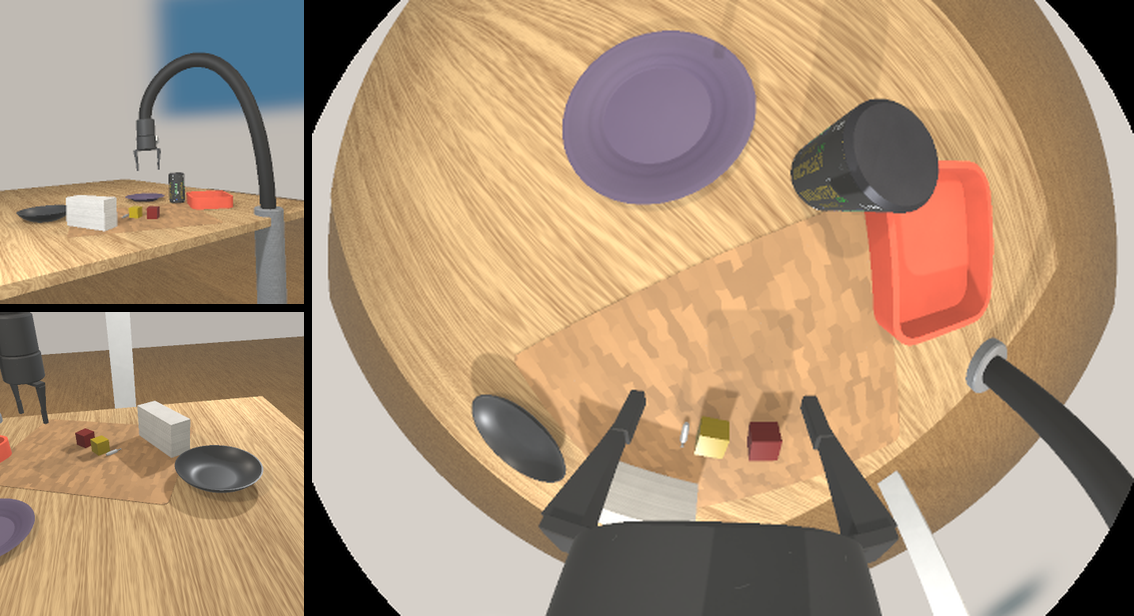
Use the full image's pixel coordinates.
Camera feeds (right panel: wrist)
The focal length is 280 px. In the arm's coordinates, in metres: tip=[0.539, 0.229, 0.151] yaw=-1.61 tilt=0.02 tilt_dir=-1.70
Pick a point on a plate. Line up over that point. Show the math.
Plate: at (658, 117)
Spot straight below the gripper: (723, 305)
Offset right in the image: about -0.062 m
Offset up in the image: about 0.178 m
Image right, in the arm's axes = (cos(yaw), sin(yaw)) = (cos(-1.61), sin(-1.61)) = (-0.039, -0.999)
Image up, in the arm's axes = (-sin(yaw), cos(yaw)) = (0.999, -0.039)
Move = offset right * image right + offset up * image up = -0.062 * (-0.039, -0.999) + 0.178 * (0.999, -0.039) = (0.180, 0.055) m
Goal = tip + move = (0.539, 0.229) + (0.180, 0.055) = (0.719, 0.284) m
Length of the move = sqrt(0.180^2 + 0.055^2) = 0.188 m
Already lined up (within 0.02 m)? 0.188 >= 0.02, so no
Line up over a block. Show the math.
Block: at (648, 498)
Spot straight below the gripper: (723, 305)
Offset right in the image: about -0.094 m
Offset up in the image: about -0.258 m
Image right, in the arm's axes = (cos(yaw), sin(yaw)) = (cos(-1.61), sin(-1.61)) = (-0.039, -0.999)
Image up, in the arm's axes = (-sin(yaw), cos(yaw)) = (0.999, -0.039)
Move = offset right * image right + offset up * image up = -0.094 * (-0.039, -0.999) + (-0.258) * (0.999, -0.039) = (-0.254, 0.104) m
Goal = tip + move = (0.539, 0.229) + (-0.254, 0.104) = (0.285, 0.333) m
Length of the move = sqrt((-0.254)^2 + 0.104^2) = 0.274 m
Already lined up (within 0.02 m)? 0.274 >= 0.02, so no
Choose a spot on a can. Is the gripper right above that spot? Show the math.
Can: at (868, 162)
Spot straight below the gripper: (723, 305)
Offset right in the image: about 0.069 m
Offset up in the image: about 0.117 m
Image right, in the arm's axes = (cos(yaw), sin(yaw)) = (cos(-1.61), sin(-1.61)) = (-0.039, -0.999)
Image up, in the arm's axes = (-sin(yaw), cos(yaw)) = (0.999, -0.039)
Move = offset right * image right + offset up * image up = 0.069 * (-0.039, -0.999) + 0.117 * (0.999, -0.039) = (0.114, -0.073) m
Goal = tip + move = (0.539, 0.229) + (0.114, -0.073) = (0.653, 0.156) m
Length of the move = sqrt(0.114^2 + (-0.073)^2) = 0.135 m
Lined up (within 0.02 m)? 0.135 >= 0.02, so no
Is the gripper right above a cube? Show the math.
Cube: at (712, 436)
Spot straight below the gripper: (723, 305)
Offset right in the image: about -0.008 m
Offset up in the image: about -0.140 m
Image right, in the arm's axes = (cos(yaw), sin(yaw)) = (cos(-1.61), sin(-1.61)) = (-0.039, -0.999)
Image up, in the arm's axes = (-sin(yaw), cos(yaw)) = (0.999, -0.039)
Move = offset right * image right + offset up * image up = -0.008 * (-0.039, -0.999) + (-0.140) * (0.999, -0.039) = (-0.140, 0.013) m
Goal = tip + move = (0.539, 0.229) + (-0.140, 0.013) = (0.399, 0.242) m
Length of the move = sqrt((-0.140)^2 + 0.013^2) = 0.141 m
Lined up (within 0.02 m)? 0.141 >= 0.02, so no
